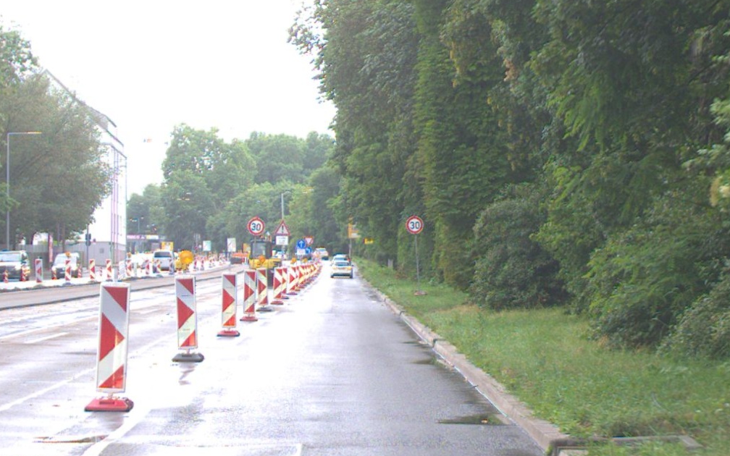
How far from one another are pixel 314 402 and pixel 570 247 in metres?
32.7

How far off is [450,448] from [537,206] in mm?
37658

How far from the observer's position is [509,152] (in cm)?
6293

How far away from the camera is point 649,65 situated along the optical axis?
30437 mm

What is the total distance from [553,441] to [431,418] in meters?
2.87

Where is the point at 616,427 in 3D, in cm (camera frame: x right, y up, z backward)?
(206, -162, -2028)

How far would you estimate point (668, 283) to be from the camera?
3084 centimetres

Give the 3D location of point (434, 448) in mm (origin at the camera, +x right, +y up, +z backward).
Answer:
(572, -1791, -20276)

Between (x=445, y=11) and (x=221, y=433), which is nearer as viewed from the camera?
(x=221, y=433)

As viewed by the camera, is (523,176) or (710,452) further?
(523,176)

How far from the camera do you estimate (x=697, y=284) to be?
102 ft

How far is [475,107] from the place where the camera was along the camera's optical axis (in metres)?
63.4

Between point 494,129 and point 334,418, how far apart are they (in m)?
41.0

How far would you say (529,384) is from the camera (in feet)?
87.0

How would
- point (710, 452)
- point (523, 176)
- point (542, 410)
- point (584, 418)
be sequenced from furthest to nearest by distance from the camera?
point (523, 176)
point (542, 410)
point (584, 418)
point (710, 452)

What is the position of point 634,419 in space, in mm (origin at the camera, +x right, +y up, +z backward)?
(2153, -1524, -19850)

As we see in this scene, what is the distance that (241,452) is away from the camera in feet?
63.9

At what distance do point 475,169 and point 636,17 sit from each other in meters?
32.3

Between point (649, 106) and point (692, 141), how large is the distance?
18.9ft

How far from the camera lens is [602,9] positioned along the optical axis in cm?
2932

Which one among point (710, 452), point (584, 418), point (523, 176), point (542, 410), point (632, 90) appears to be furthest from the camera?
point (523, 176)

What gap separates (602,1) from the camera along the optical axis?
29.4 meters

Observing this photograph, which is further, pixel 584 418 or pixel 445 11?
pixel 445 11
